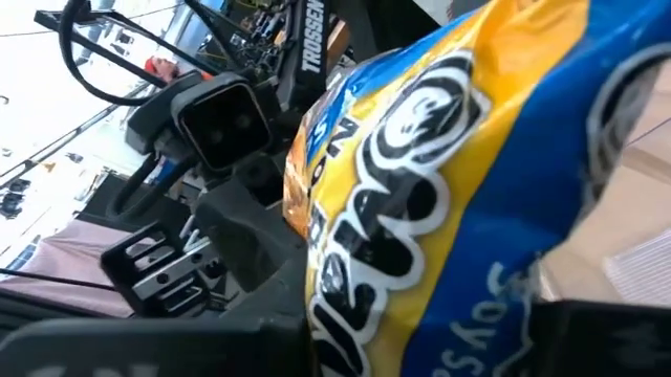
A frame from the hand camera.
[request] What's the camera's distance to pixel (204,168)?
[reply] About 7.4 inches
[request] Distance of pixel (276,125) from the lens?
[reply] About 7.7 inches
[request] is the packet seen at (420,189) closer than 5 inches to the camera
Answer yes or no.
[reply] Yes
